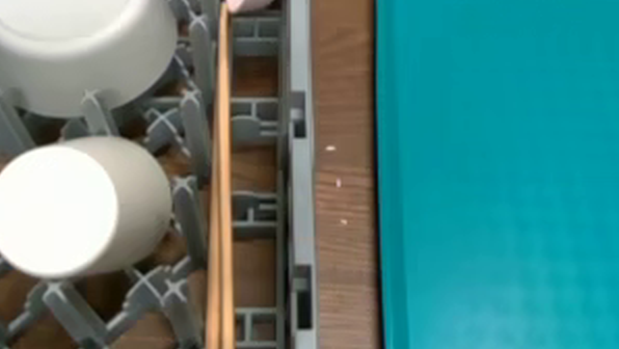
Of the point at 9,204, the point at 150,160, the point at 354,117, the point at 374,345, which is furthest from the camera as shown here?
the point at 354,117

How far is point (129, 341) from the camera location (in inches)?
15.00

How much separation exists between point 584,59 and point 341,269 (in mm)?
250

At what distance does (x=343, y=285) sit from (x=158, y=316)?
108 millimetres

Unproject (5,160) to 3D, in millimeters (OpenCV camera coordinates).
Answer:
(-194, -9, 434)

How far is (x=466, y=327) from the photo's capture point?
0.394m

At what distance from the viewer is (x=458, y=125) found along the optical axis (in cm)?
46.4

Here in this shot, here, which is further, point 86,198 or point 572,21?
point 572,21

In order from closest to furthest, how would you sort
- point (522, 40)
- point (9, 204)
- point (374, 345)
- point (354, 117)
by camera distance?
point (9, 204) → point (374, 345) → point (354, 117) → point (522, 40)

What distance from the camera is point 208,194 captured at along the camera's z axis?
422 mm

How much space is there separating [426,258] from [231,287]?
0.410 ft

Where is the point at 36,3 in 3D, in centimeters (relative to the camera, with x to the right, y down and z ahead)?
(-15.3, -9.6, 37.6)

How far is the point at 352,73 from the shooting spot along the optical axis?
1.588ft

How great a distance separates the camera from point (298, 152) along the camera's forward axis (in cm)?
33.0

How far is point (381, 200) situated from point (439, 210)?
0.130 ft

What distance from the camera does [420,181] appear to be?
440mm

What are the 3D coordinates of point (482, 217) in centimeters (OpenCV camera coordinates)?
(11.1, 2.7, 43.0)

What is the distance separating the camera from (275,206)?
40.5cm

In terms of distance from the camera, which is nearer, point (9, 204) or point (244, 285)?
point (9, 204)

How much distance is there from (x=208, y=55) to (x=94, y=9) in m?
0.068

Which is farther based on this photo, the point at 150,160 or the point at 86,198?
the point at 150,160

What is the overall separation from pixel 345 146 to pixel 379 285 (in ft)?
0.325

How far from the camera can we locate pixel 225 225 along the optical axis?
0.378m
